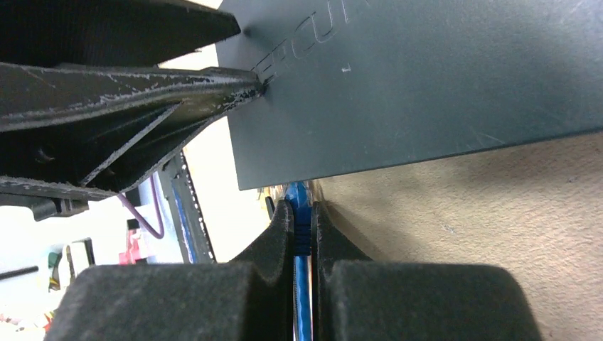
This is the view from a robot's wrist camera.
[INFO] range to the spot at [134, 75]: 10 cm
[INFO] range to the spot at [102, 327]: 3 cm
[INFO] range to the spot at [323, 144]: 11 cm
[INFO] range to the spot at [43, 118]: 8 cm
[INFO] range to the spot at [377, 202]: 12 cm
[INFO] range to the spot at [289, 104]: 12 cm
